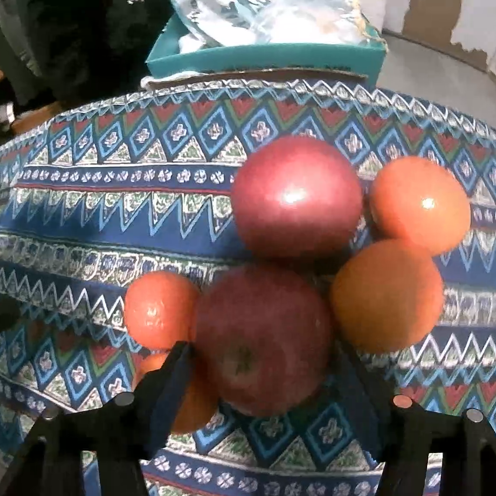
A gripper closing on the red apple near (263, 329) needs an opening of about 60 mm.
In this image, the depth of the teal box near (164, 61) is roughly 267 mm.
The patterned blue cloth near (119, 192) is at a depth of 191 mm.
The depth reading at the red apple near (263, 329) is 104 mm.
